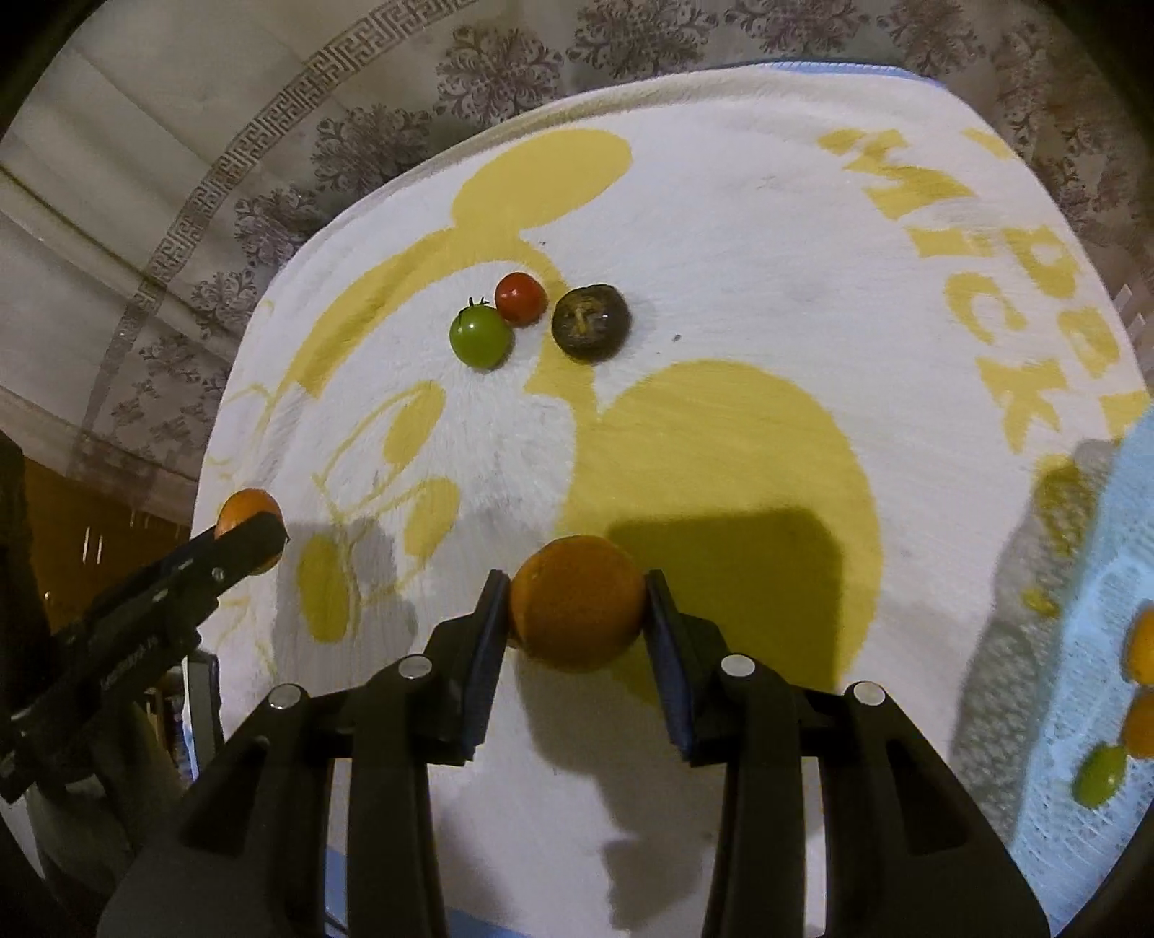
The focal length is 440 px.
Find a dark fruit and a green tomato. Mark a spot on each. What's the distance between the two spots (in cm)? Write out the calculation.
Dark fruit: at (591, 317), depth ≈ 19.9 cm
Green tomato: at (478, 333), depth ≈ 22.1 cm
Offset in the image plane ≈ 5.8 cm
Depth offset = 22.1 - 19.9 = 2.2 cm
Straight-line distance = sqrt(offset in the image plane^2 + depth offset^2) = sqrt(5.8^2 + 2.2^2) = 6.2 cm
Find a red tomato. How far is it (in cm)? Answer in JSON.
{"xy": [518, 298], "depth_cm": 22.3}
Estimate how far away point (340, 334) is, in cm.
30.8
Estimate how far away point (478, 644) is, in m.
0.084
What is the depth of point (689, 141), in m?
0.232
